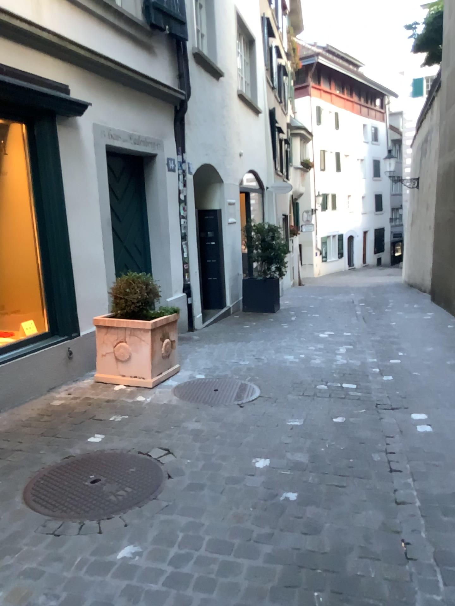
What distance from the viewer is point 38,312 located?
465 cm

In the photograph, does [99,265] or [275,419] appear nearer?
[275,419]

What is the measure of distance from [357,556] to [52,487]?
59.1 inches

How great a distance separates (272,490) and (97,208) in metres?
3.25

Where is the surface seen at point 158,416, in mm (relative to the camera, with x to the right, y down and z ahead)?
(-473, 841, 3500)

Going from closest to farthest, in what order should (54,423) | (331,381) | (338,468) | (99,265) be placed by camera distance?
(338,468), (54,423), (331,381), (99,265)

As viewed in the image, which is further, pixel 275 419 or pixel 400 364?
pixel 400 364

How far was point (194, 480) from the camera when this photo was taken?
2.56 metres

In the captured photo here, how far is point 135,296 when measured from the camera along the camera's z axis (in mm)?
4203

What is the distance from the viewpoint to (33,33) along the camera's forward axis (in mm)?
3799

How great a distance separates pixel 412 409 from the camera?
11.7 ft

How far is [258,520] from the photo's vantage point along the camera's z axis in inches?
85.5

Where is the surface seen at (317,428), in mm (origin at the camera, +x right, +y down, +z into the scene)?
(585, 850, 3221)

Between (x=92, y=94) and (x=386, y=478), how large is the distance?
156 inches

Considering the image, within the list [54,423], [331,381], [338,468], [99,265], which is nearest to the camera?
[338,468]

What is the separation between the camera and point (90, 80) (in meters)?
4.50

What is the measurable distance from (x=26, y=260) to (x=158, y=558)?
10.8ft

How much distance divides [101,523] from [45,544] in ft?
0.82

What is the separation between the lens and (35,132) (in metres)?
3.98

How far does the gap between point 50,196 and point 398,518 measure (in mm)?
3420

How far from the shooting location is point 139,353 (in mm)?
4125

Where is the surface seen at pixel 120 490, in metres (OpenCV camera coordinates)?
(-0.52, 0.96, 2.49)

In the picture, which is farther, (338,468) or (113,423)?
(113,423)
